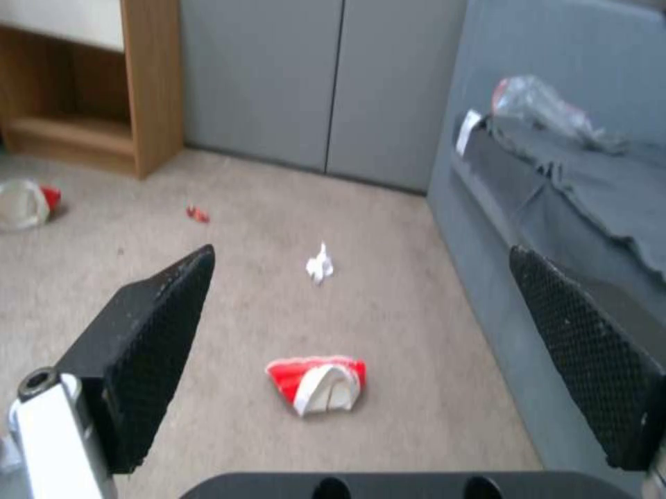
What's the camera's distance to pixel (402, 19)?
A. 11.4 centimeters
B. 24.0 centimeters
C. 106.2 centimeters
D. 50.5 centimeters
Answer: C.
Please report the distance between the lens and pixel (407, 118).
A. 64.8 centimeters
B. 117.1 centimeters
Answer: B.
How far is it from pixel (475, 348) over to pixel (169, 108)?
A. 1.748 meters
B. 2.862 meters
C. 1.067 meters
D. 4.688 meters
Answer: C.
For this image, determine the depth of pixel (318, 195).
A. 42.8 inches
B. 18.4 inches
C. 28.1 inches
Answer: A.
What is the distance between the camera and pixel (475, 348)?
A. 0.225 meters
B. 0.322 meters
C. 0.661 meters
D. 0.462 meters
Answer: C.
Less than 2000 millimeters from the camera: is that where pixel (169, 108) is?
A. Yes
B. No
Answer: A.
